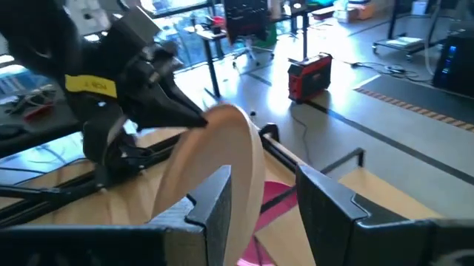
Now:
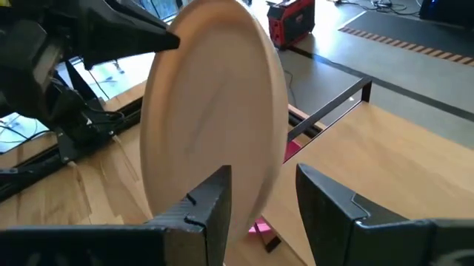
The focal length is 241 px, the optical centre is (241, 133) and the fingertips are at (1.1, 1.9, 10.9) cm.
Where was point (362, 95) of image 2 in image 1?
[358, 161]
